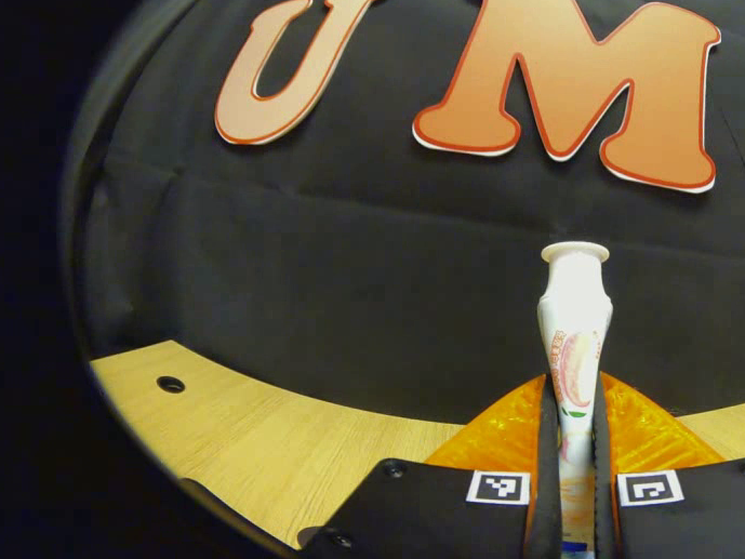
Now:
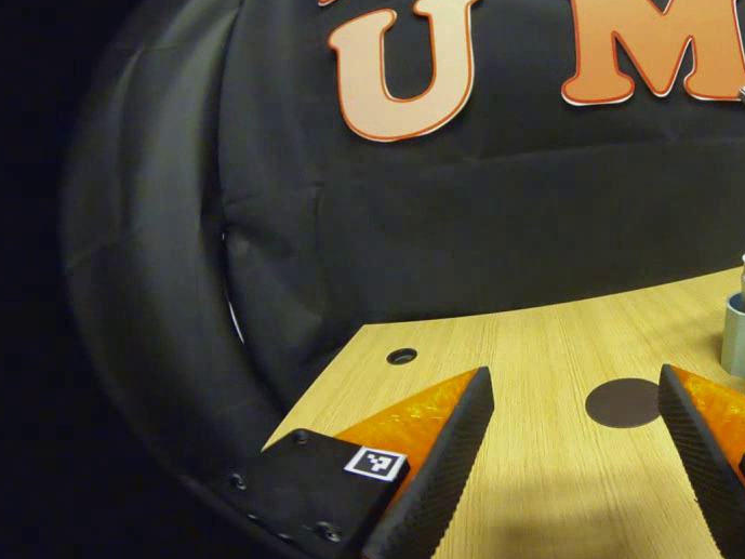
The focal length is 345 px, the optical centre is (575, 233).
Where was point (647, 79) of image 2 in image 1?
[543, 129]
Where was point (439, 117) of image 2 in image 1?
[275, 126]
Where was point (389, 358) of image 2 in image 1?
[160, 379]
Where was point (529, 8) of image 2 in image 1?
[433, 12]
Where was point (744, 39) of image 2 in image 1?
[709, 101]
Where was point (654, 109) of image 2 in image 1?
[546, 179]
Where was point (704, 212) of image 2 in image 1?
hidden
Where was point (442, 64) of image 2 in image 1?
[308, 63]
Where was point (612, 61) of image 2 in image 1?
[500, 93]
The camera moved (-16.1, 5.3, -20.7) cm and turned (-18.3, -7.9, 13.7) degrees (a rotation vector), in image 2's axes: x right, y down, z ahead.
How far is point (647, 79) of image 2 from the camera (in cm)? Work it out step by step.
Same point in image 1: (543, 129)
Lens distortion: too large to triangulate
Depth by eye ≈ 54.2 cm
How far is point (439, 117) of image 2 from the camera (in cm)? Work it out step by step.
Same point in image 1: (275, 126)
Lens distortion: too large to triangulate
Depth by eye ≈ 52.0 cm
